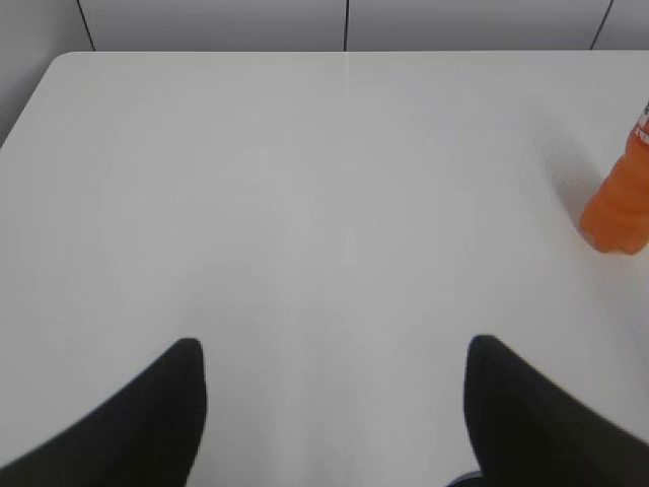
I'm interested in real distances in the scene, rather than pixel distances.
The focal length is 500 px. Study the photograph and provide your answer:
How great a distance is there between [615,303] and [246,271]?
0.994 feet

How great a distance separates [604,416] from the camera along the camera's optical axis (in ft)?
1.134

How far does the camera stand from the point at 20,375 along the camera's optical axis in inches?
13.91

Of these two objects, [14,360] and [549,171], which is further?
[549,171]

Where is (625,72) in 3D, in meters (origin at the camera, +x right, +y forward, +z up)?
(0.406, 0.680, 0.208)

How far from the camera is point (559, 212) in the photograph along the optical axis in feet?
1.583

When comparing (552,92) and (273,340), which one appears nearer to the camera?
(273,340)

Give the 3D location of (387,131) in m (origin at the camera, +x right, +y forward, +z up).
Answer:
(0.072, 0.566, 0.108)

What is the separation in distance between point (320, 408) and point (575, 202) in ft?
1.075

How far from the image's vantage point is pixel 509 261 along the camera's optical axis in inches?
17.20

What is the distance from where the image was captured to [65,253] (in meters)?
0.429

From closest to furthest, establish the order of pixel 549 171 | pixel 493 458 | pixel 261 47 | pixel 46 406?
pixel 493 458
pixel 46 406
pixel 549 171
pixel 261 47

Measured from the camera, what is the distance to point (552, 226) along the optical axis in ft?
1.538

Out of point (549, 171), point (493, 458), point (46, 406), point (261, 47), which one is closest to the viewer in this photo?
point (493, 458)

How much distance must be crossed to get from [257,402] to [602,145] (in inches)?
18.54

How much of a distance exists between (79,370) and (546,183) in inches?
17.84

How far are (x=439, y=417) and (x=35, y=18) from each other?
68.2 centimetres

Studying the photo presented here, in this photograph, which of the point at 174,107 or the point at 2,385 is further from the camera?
the point at 174,107

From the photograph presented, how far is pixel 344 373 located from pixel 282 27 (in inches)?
23.05

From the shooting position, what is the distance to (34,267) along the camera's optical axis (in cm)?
41.8

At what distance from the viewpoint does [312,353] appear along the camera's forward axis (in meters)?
0.370

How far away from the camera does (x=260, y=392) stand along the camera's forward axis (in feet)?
1.147

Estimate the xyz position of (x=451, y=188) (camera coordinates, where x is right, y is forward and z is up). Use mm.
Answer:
(128, 500, 39)
